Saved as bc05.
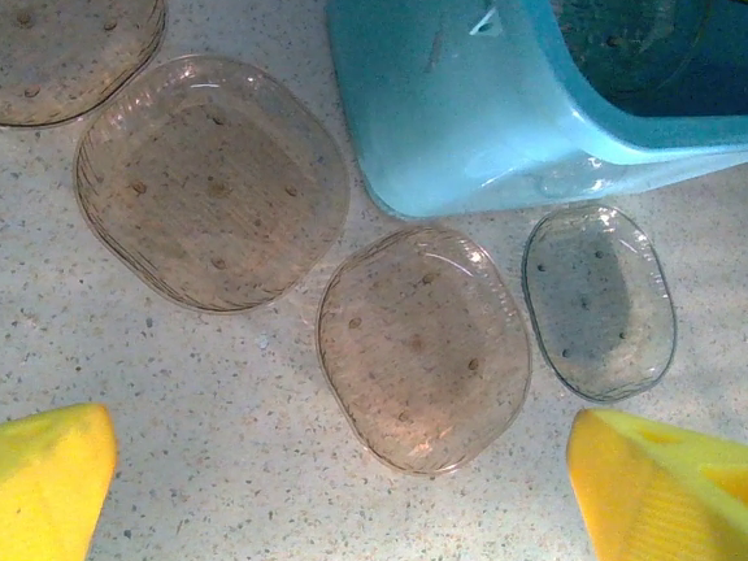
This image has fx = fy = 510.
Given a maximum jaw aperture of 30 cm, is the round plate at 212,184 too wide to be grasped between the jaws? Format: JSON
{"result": false}
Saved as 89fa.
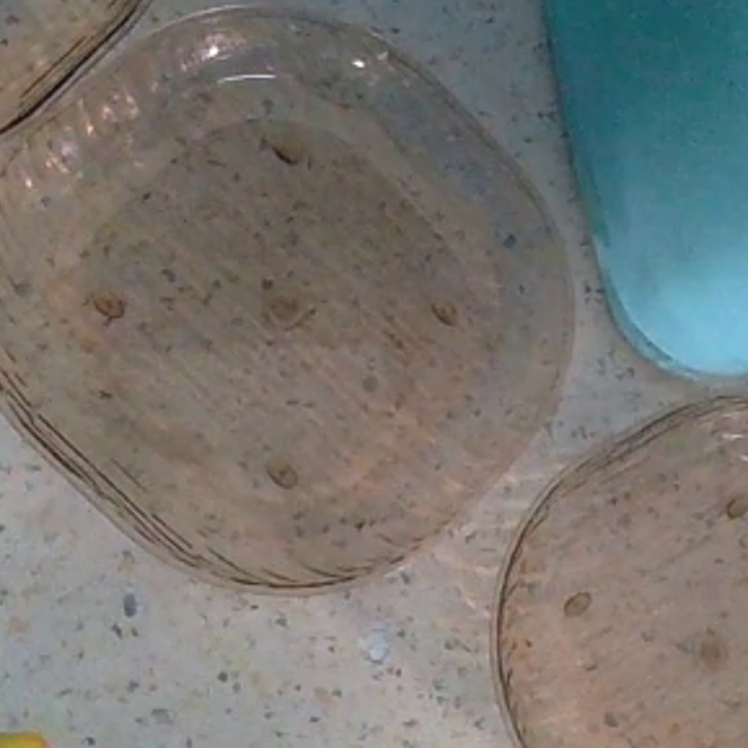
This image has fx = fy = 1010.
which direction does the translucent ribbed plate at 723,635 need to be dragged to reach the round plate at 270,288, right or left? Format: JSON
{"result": "left"}
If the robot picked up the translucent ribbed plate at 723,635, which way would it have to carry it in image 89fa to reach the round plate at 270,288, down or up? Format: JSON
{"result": "up"}
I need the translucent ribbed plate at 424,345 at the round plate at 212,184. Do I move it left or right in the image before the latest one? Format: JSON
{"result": "left"}
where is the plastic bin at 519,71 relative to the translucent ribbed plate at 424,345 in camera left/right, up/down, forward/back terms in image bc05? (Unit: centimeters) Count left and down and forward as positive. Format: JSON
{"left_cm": -1, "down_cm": -12, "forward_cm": -16}
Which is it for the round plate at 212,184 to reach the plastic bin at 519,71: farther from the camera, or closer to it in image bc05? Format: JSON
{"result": "closer"}
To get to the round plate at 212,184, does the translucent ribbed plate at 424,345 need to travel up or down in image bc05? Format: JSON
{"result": "up"}
